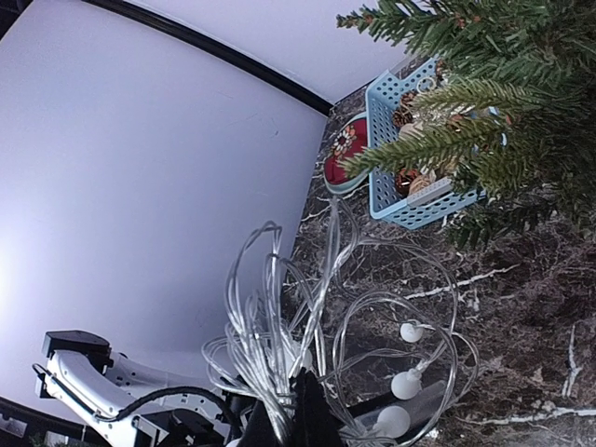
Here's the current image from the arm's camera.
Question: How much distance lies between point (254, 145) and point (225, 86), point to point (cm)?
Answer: Around 18.4cm.

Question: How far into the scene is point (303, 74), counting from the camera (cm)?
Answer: Around 81.2cm.

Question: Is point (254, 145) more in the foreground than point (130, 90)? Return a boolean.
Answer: False

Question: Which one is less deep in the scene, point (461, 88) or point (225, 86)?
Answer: Point (461, 88).

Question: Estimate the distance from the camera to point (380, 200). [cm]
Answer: Around 44.1cm.

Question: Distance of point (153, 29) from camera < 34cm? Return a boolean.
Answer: False

